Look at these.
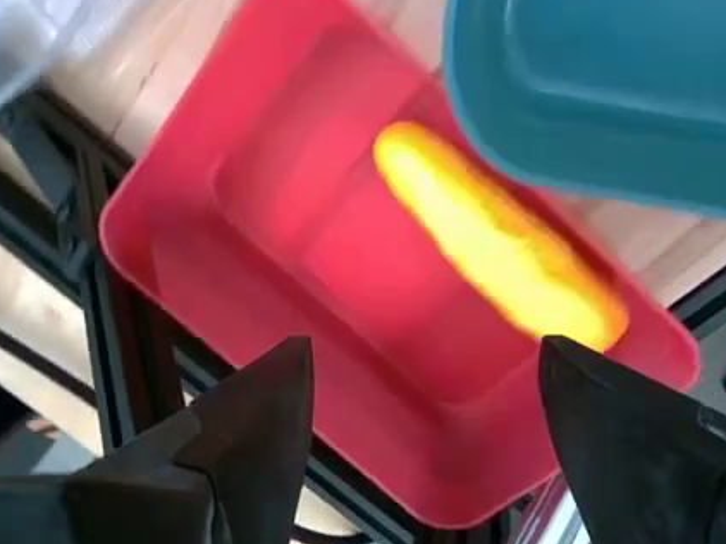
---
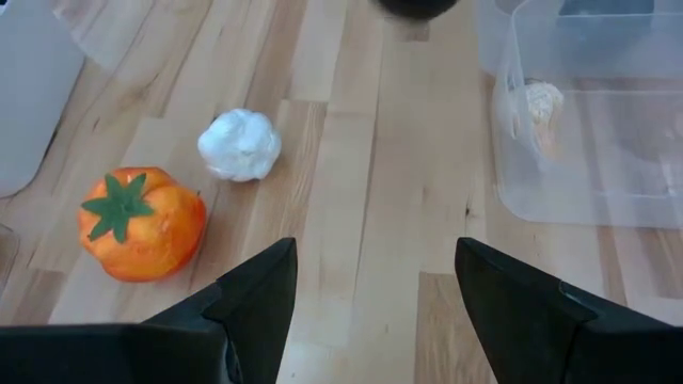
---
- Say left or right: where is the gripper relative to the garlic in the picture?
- Right
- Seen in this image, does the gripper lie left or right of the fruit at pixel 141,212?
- Right
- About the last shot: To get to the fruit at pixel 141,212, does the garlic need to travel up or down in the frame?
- Down
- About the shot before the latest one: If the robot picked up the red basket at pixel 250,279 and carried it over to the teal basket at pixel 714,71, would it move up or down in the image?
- Up
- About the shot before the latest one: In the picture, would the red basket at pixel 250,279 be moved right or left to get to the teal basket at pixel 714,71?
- Right
